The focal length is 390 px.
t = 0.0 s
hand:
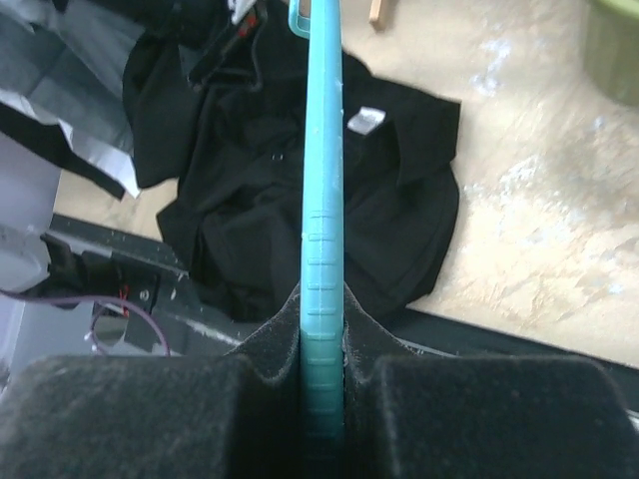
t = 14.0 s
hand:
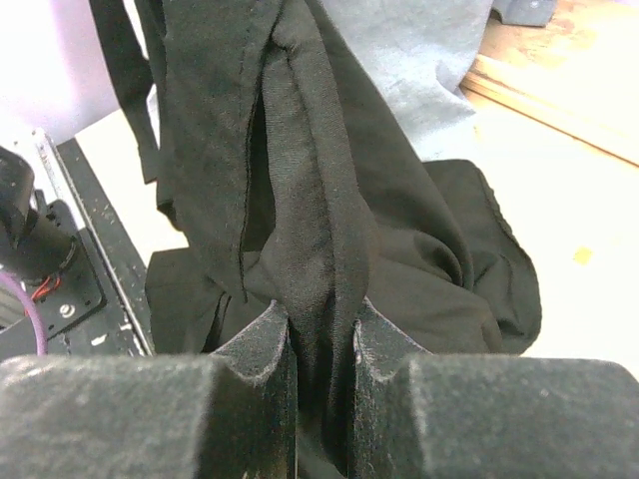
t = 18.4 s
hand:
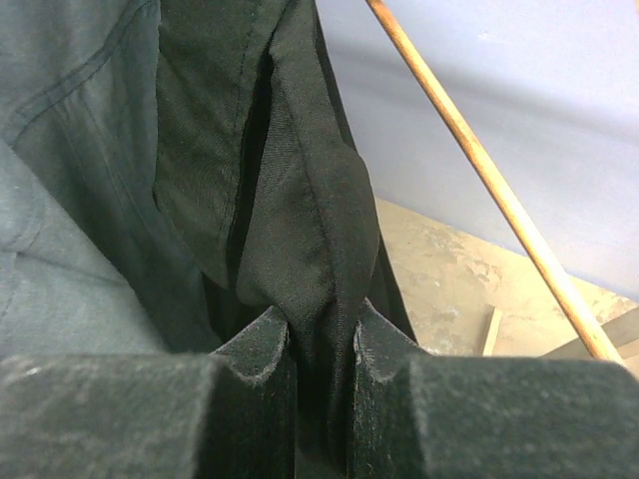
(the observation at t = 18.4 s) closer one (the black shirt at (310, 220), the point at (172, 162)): the black shirt at (310, 220)
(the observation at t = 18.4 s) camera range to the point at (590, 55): 0.38 metres
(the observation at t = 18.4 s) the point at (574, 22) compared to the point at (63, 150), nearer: the point at (63, 150)
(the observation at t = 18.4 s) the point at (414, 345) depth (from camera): 0.08 metres
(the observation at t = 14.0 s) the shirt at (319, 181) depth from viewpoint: 0.10 metres
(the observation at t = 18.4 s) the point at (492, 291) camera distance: 0.59 metres
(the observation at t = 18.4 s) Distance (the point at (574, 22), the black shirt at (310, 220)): 0.41 metres
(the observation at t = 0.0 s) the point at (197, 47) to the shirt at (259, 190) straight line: 0.16 metres
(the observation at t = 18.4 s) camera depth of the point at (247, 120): 0.11 metres
